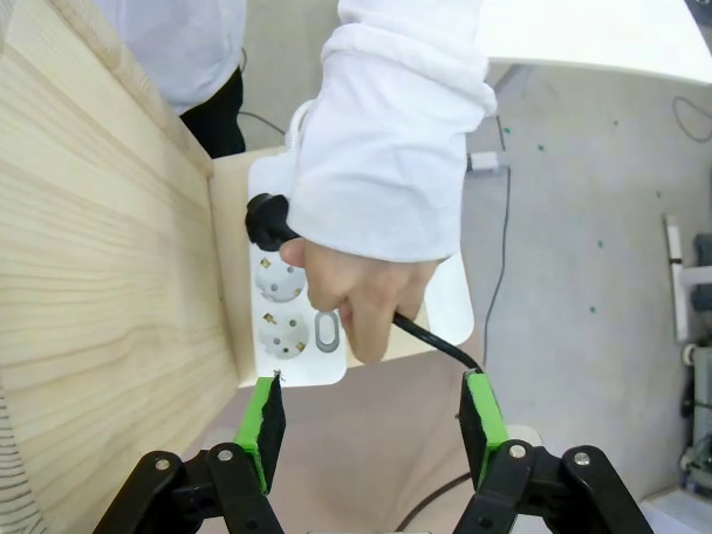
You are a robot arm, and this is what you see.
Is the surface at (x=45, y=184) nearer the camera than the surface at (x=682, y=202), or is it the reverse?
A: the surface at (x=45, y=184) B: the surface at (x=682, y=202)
A
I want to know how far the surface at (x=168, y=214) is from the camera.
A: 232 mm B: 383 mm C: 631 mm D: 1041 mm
A
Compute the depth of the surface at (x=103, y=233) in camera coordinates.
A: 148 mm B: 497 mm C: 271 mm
A
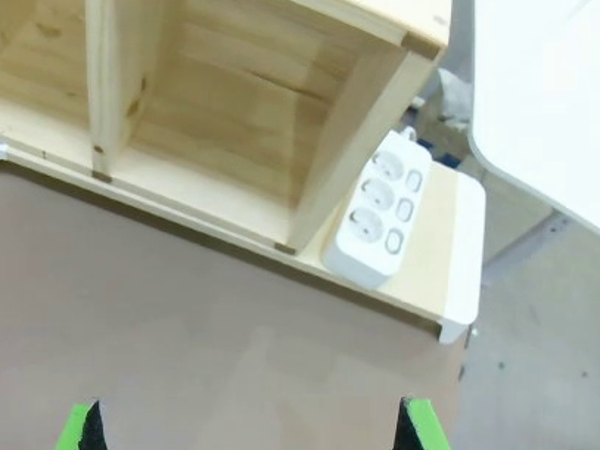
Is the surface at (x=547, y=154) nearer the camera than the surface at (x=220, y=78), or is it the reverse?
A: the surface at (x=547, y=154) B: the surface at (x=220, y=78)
B
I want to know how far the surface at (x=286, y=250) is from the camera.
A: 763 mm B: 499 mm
B
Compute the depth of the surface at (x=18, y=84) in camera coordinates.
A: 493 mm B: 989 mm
A
